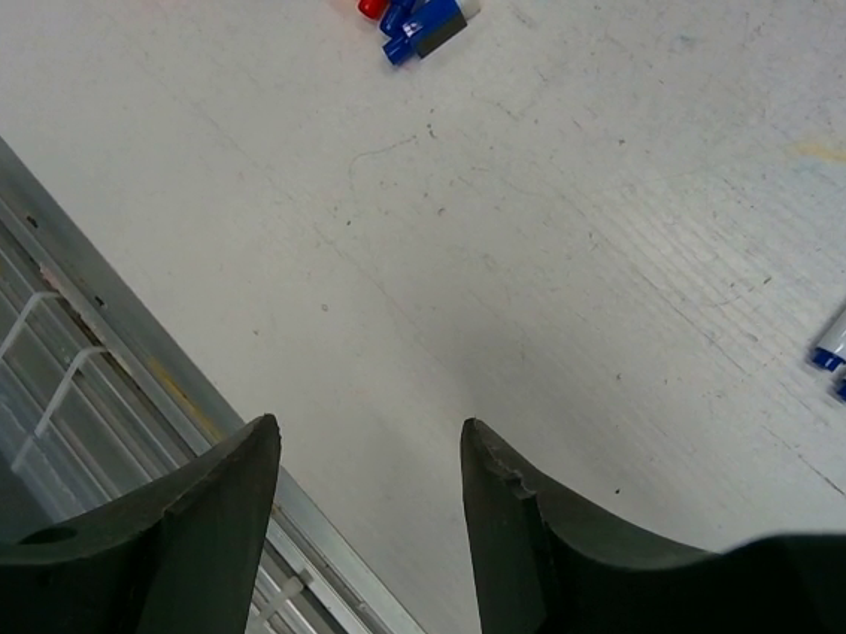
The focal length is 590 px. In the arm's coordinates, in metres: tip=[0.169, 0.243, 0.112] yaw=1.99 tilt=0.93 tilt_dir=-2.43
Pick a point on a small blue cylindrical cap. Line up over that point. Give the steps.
Small blue cylindrical cap: pixel (821, 358)
Going straight down, the gripper lands at: (464, 405)
Gap right in the picture ≈ 0.121 m
Gap up in the picture ≈ 0.019 m
Picture right, in the arm's axes = (cos(yaw), sin(yaw)) = (cos(1.99), sin(1.99)) = (-0.407, 0.913)
Picture up, in the arm's axes = (-sin(yaw), cos(yaw)) = (-0.913, -0.407)
Move = gap right × picture right + gap up × picture up = 0.121 × (-0.407, 0.913) + 0.019 × (-0.913, -0.407) = (-0.067, 0.103) m
New position = tip + move = (0.169, 0.243) + (-0.067, 0.103) = (0.102, 0.346) m
Length of the move = √((-0.067)² + 0.103²) = 0.123 m
Lined up to begin with (within 0.02 m)? 0.123 ≥ 0.02, so no
